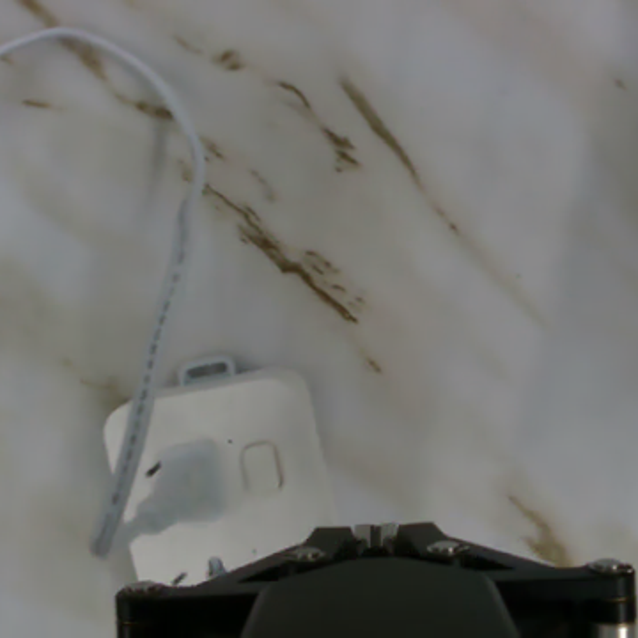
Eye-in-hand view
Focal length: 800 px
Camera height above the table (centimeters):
31.3
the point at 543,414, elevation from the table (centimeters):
0.0
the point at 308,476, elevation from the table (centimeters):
2.5
